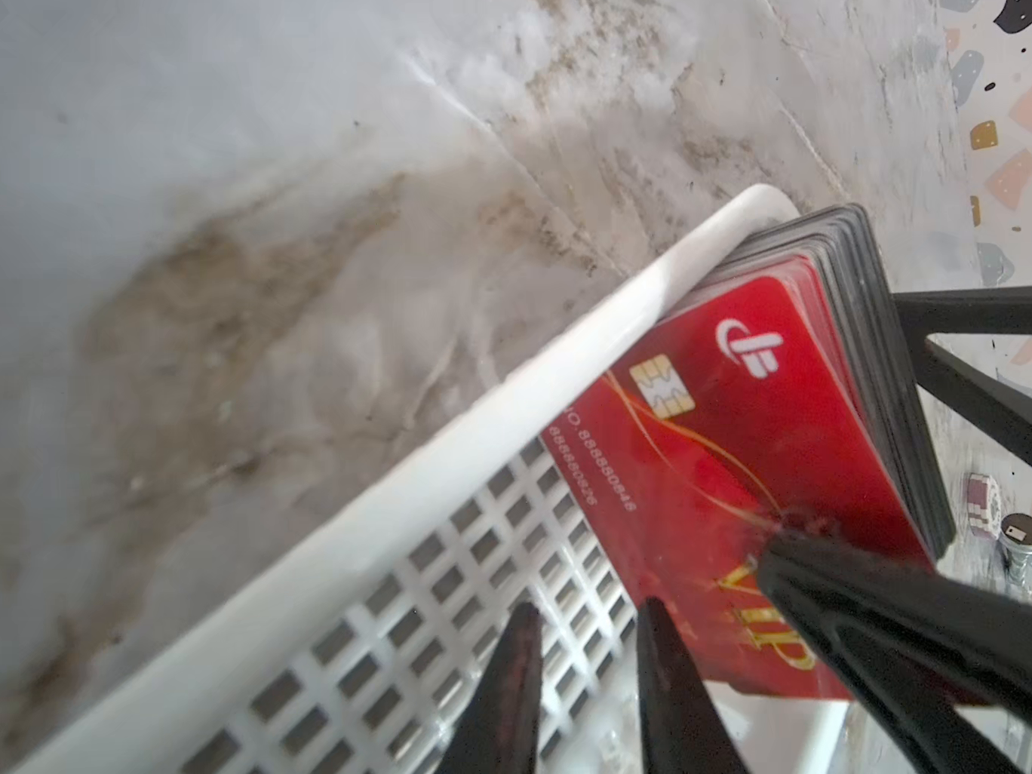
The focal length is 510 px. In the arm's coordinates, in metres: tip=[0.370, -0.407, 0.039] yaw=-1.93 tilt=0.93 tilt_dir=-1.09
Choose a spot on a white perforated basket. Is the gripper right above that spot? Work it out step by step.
White perforated basket: pixel (423, 465)
Going straight down, the gripper lands at: (531, 603)
Offset right in the picture ≈ -0.044 m
Offset up in the picture ≈ 0.031 m
Picture right, in the arm's axes = (cos(yaw), sin(yaw)) = (cos(-1.93), sin(-1.93)) = (-0.352, -0.936)
Picture up, in the arm's axes = (-sin(yaw), cos(yaw)) = (0.936, -0.352)
Move = offset right × picture right + offset up × picture up = -0.044 × (-0.352, -0.936) + 0.031 × (0.936, -0.352) = (0.045, 0.030) m
Target = tip + move = (0.370, -0.407) + (0.045, 0.030) = (0.415, -0.377) m
Distance to move = √(0.045² + 0.030²) = 0.054 m
Lined up (within 0.02 m)? 0.054 ≥ 0.02, so no
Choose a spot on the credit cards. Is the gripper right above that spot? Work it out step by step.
Credit cards: pixel (760, 433)
Going straight down, the gripper lands at: (531, 603)
Offset right in the picture ≈ 0.016 m
Offset up in the picture ≈ 0.033 m
Picture right, in the arm's axes = (cos(yaw), sin(yaw)) = (cos(-1.93), sin(-1.93)) = (-0.352, -0.936)
Picture up, in the arm's axes = (-sin(yaw), cos(yaw)) = (0.936, -0.352)
Move = offset right × picture right + offset up × picture up = 0.016 × (-0.352, -0.936) + 0.033 × (0.936, -0.352) = (0.025, -0.027) m
Target = tip + move = (0.370, -0.407) + (0.025, -0.027) = (0.395, -0.434) m
Distance to move = √(0.025² + (-0.027)²) = 0.037 m
Lined up (within 0.02 m)? 0.037 ≥ 0.02, so no
